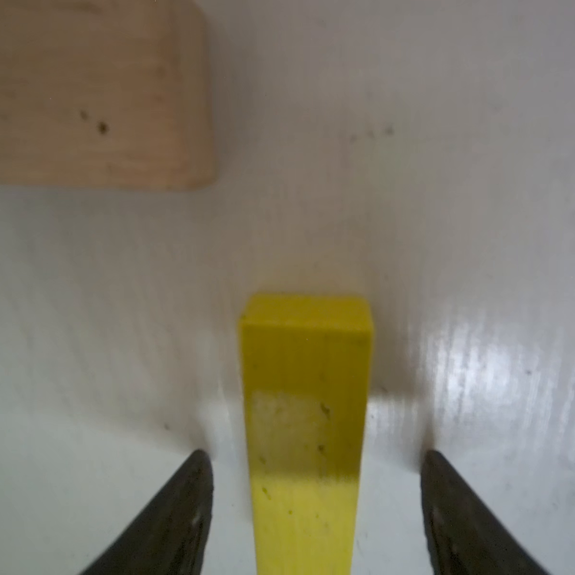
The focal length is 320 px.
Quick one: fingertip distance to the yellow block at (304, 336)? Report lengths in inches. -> 2.0 in
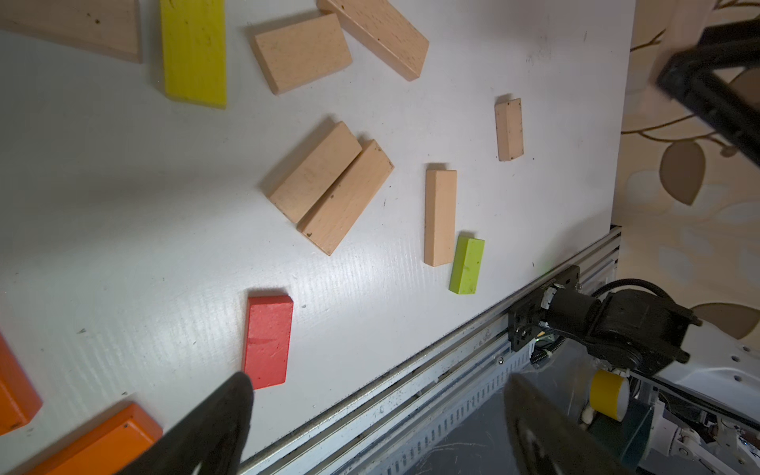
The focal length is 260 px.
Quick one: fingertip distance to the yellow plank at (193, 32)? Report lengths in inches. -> 7.3 in
